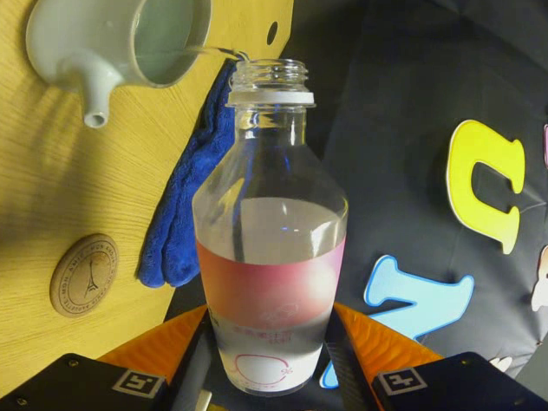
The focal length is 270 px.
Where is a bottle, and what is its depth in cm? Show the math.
Pixel: (268, 198)
Edges: (196, 235), (346, 218)
Size in pixels = √((346 - 196)² + (235 - 218)²) = 151 px
Actual size ≈ 5.5 cm
Depth = focal length × actual size / size in pixels = 270 × 5.5 / 151 = 9.8 cm
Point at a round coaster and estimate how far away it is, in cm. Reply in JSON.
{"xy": [82, 277], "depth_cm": 19.5}
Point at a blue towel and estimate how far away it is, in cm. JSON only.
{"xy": [167, 257], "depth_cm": 32.8}
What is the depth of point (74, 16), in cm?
6.3
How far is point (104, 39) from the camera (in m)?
0.070
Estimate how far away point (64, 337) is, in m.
0.181
